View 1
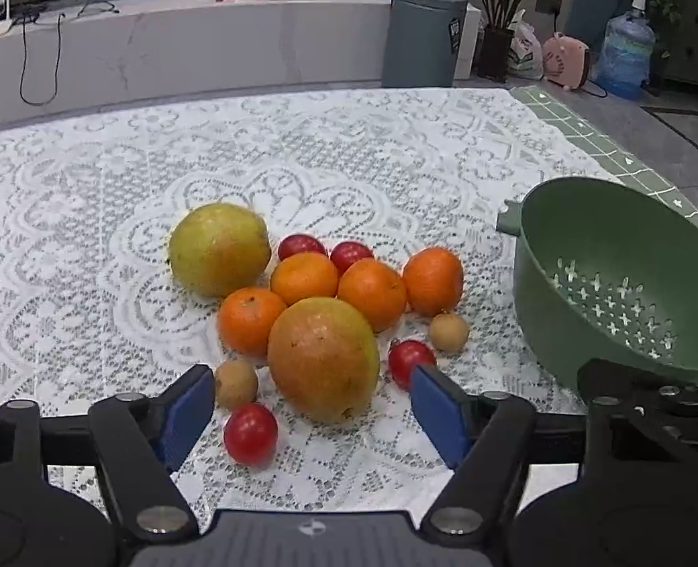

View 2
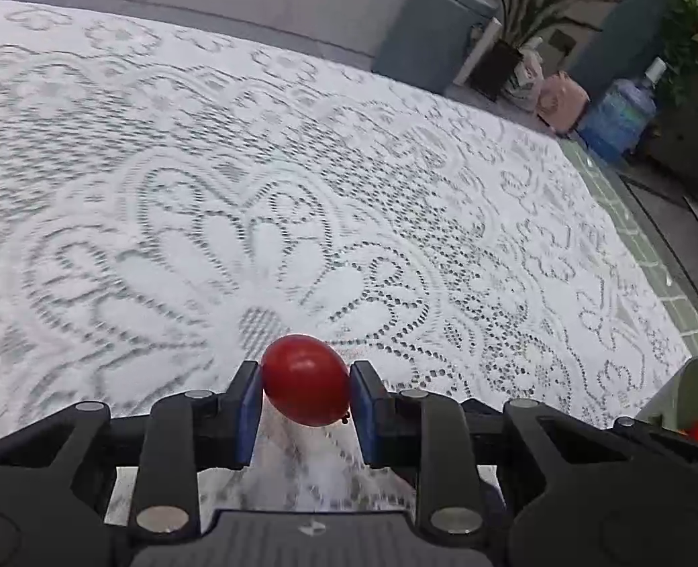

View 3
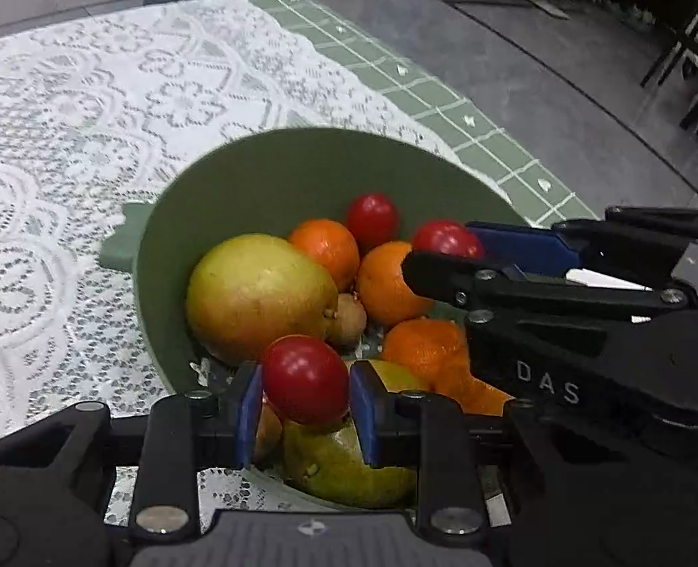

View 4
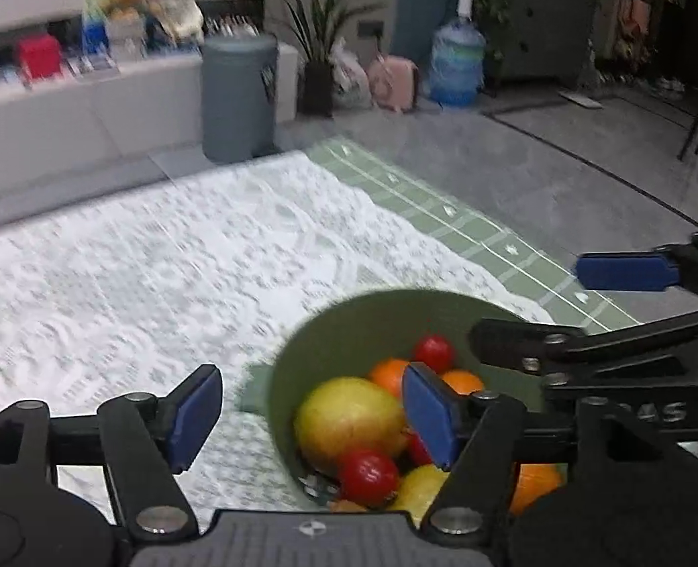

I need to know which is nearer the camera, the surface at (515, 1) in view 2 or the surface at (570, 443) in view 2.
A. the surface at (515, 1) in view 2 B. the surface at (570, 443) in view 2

B

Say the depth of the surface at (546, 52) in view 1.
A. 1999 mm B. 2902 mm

A

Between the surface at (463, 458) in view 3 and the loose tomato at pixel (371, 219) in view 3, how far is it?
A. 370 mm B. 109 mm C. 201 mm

C

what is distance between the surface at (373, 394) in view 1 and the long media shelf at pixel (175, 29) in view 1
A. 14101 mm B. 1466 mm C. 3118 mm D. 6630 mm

B

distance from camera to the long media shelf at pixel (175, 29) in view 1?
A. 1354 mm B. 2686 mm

A

